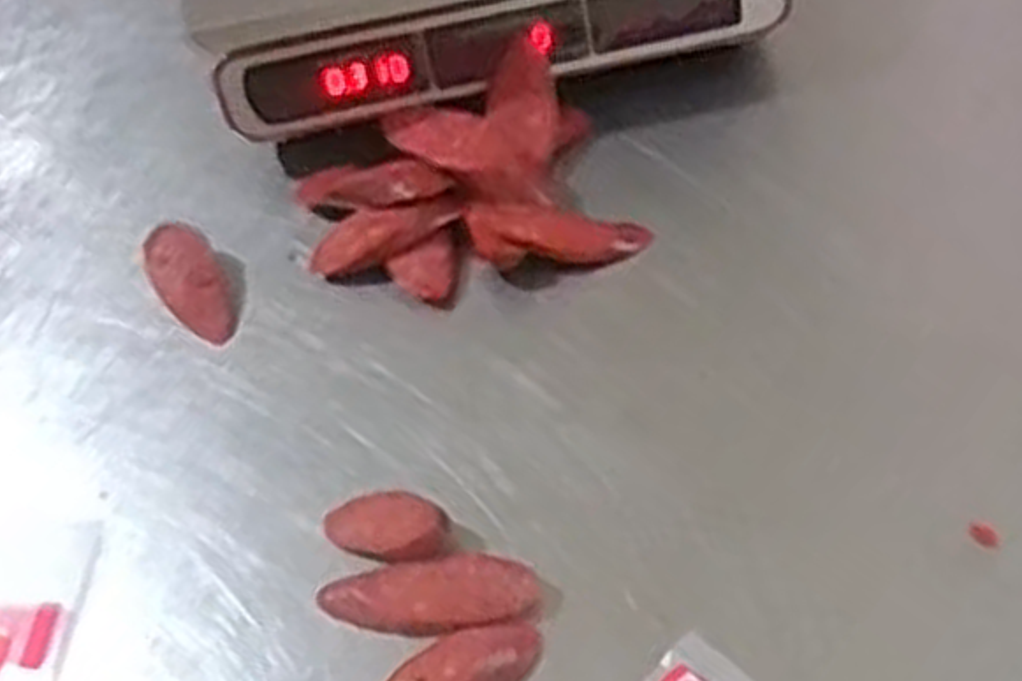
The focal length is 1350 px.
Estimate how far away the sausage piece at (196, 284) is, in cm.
77.7
